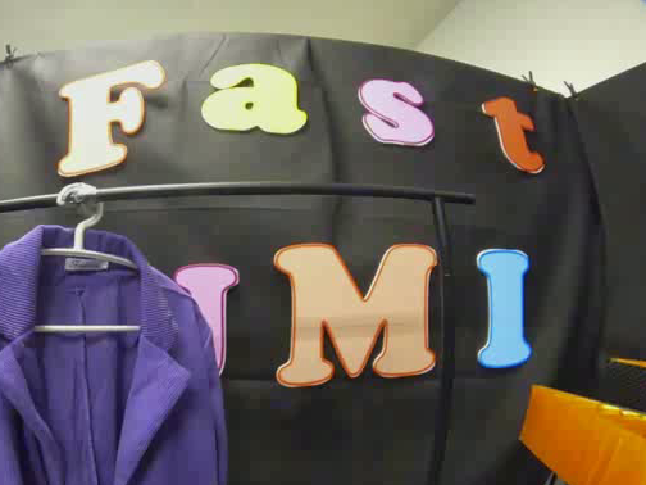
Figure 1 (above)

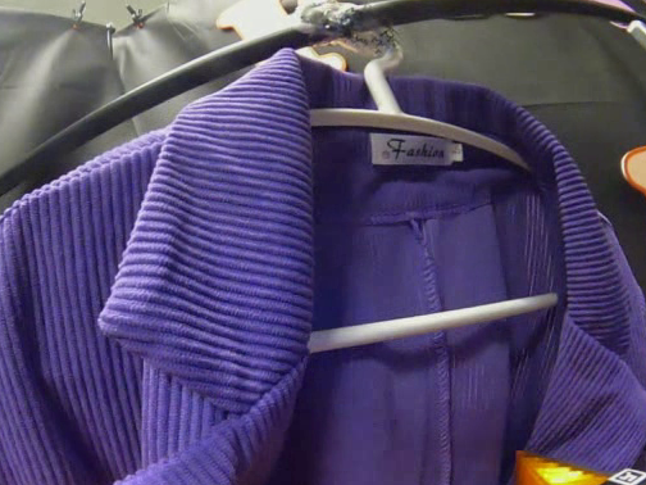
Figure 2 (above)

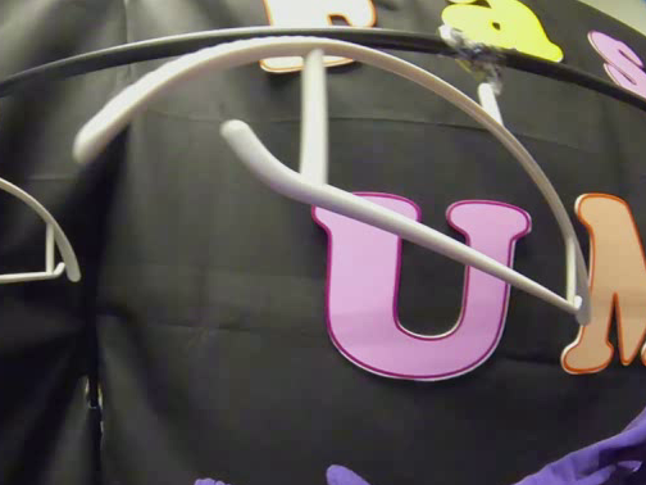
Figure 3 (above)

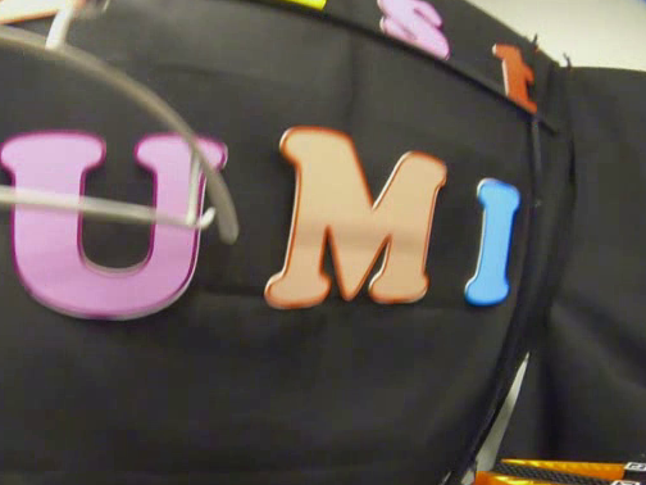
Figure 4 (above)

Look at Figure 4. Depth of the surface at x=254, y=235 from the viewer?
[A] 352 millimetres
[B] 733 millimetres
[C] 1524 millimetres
[A] 352 millimetres

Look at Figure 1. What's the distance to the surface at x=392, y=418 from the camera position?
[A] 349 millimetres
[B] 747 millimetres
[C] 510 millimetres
[B] 747 millimetres

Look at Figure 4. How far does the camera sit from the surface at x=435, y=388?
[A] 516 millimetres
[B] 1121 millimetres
[A] 516 millimetres

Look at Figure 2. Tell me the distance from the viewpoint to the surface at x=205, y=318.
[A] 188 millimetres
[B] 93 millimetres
[B] 93 millimetres

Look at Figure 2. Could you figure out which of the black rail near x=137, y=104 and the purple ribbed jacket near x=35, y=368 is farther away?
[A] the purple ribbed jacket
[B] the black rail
[B] the black rail

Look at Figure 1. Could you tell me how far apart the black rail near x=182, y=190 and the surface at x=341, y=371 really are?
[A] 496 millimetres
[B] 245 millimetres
[A] 496 millimetres

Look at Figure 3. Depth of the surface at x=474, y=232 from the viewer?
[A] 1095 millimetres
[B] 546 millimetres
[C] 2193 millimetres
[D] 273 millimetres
[B] 546 millimetres

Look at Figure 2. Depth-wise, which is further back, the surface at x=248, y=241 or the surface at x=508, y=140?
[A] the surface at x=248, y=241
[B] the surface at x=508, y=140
[B] the surface at x=508, y=140

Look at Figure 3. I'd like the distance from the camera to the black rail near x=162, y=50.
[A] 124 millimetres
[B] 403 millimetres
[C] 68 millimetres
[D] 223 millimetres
[D] 223 millimetres

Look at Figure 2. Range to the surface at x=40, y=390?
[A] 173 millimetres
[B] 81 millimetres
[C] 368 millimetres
[B] 81 millimetres

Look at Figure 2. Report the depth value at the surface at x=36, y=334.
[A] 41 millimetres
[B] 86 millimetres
[B] 86 millimetres

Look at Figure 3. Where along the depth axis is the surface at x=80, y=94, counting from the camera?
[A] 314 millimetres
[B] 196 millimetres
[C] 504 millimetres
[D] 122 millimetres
[C] 504 millimetres

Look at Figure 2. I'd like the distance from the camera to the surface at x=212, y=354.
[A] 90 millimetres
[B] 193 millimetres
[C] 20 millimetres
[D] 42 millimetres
[A] 90 millimetres

